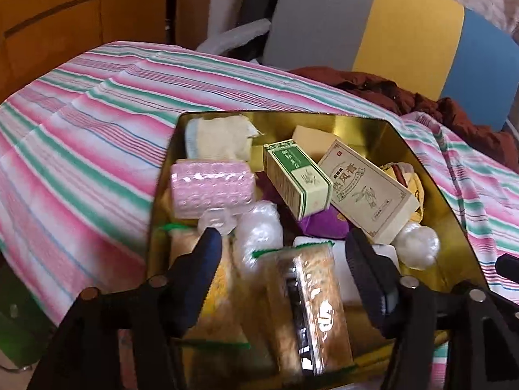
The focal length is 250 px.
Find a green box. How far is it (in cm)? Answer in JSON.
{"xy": [297, 184], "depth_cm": 19.2}
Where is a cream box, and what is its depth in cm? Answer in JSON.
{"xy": [370, 192], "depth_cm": 20.1}
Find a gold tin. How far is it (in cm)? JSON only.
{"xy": [450, 234], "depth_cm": 21.3}
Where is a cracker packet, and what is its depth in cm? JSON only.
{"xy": [309, 304], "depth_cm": 14.6}
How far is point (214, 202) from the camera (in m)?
0.182
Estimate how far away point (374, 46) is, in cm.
84.7
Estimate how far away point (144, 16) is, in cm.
79.1
